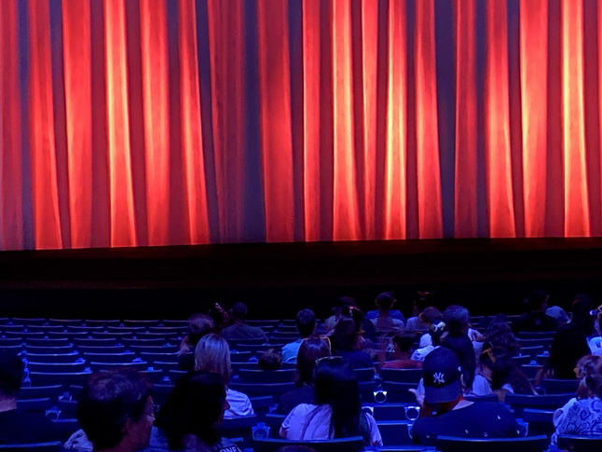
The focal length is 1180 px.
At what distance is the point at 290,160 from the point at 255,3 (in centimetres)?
214

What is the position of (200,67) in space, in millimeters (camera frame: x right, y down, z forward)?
(-1335, -2112, 15687)

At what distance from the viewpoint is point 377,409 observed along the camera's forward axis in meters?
5.18

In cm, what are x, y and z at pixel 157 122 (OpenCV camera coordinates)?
(-193, -139, 1582)

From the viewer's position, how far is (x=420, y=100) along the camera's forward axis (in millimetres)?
15598

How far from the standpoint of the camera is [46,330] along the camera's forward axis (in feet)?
34.8

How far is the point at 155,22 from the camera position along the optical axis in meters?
15.6

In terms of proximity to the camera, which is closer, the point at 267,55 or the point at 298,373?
the point at 298,373

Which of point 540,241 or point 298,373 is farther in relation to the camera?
point 540,241

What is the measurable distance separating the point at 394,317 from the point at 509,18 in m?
7.28

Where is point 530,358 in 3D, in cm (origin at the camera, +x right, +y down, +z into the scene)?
(141, 81, 725)

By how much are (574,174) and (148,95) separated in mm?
5713

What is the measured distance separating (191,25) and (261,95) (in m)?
1.32

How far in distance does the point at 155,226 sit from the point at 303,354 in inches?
427

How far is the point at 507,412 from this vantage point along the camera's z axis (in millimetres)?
4118

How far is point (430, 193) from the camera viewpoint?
15606mm

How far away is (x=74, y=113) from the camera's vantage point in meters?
15.7

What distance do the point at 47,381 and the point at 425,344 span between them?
2320 millimetres

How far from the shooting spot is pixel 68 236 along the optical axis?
15.8 meters

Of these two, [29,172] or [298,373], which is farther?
[29,172]

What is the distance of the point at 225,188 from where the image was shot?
51.7 feet
